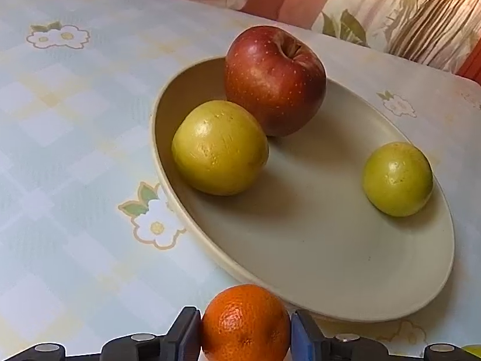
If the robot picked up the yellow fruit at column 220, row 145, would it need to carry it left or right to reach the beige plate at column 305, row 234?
right

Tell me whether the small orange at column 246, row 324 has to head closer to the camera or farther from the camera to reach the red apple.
farther

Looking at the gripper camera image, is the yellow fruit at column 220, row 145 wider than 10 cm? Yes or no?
No.

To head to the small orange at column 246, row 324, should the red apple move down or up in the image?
down

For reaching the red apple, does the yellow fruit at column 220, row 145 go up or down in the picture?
up

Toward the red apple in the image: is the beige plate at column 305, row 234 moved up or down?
up

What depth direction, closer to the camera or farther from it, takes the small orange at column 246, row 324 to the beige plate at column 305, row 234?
farther

